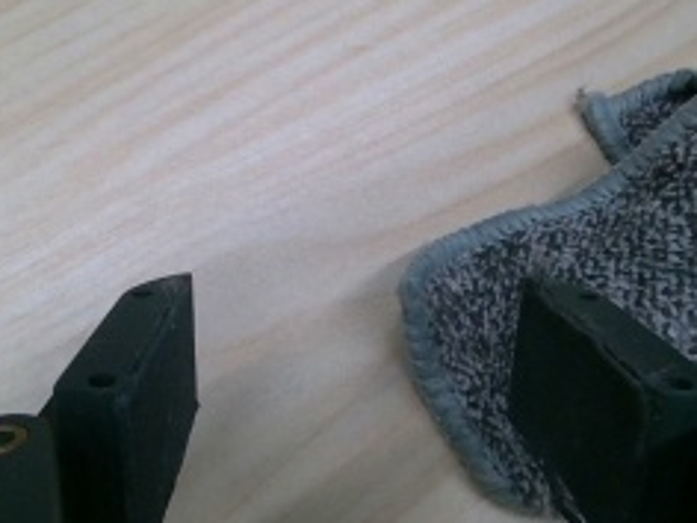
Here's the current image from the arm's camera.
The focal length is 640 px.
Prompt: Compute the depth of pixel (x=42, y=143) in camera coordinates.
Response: 132 millimeters

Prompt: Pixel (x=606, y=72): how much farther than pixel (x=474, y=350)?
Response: 34 millimeters

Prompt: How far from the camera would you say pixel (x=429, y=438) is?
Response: 118 millimeters

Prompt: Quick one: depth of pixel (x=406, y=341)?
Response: 125 millimeters

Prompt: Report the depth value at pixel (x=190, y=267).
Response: 125 millimeters

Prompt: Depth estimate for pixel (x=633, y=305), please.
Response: 115 millimeters

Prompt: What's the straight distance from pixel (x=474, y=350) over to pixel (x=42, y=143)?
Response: 99 millimeters

